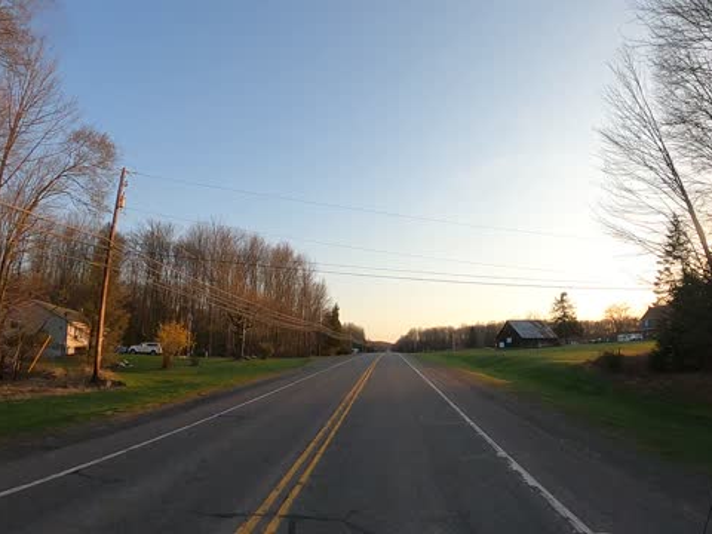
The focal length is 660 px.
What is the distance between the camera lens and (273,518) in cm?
709

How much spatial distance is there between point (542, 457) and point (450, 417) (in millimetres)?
6942

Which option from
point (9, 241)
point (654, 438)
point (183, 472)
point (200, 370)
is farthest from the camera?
point (200, 370)

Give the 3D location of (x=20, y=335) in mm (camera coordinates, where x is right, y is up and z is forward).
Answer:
(-16401, -3369, 32719)

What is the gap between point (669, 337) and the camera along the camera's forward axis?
31.7 metres

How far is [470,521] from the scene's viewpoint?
7064 mm

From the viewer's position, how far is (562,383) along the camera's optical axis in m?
33.4

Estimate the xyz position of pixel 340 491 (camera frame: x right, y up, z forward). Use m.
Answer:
(-0.20, -2.95, 8.65)

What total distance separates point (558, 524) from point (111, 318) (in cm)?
4753

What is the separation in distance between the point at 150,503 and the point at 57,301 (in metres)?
67.5

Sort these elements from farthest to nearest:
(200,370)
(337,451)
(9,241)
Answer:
(200,370) > (9,241) > (337,451)

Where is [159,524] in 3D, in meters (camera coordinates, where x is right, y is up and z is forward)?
(-2.02, -2.65, 6.86)

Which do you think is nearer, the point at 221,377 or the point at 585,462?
the point at 585,462

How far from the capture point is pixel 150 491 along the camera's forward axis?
8574mm

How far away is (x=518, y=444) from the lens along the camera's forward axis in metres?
13.3

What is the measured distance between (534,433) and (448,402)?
27.4ft

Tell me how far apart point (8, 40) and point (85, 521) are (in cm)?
1898

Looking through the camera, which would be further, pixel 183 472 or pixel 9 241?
pixel 9 241

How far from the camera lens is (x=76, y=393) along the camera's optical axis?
27.3 meters

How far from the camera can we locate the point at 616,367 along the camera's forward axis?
114 ft

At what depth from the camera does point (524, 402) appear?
2349 centimetres

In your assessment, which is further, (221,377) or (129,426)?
(221,377)

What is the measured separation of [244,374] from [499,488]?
38.6 metres
